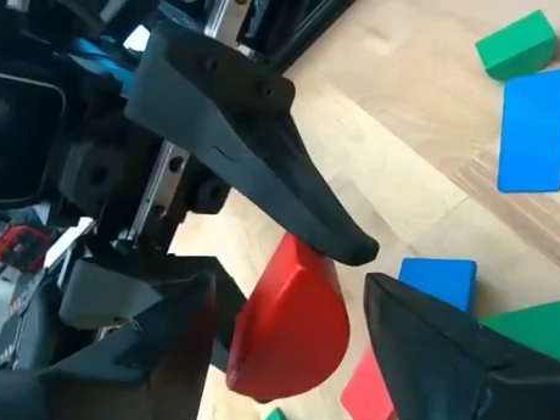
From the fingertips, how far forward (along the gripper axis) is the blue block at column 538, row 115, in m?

~0.123 meters.

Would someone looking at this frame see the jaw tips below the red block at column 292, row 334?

No.

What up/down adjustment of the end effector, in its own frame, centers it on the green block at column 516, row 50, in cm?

Up 7.3 centimeters.

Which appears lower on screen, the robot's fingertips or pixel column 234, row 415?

Pixel column 234, row 415.

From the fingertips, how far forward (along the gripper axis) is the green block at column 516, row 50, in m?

~0.161 meters.

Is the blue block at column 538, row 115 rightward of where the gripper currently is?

Yes.

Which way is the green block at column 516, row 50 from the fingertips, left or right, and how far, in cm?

Right 14.5 centimeters.

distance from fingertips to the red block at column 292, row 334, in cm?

~2.3 centimeters.

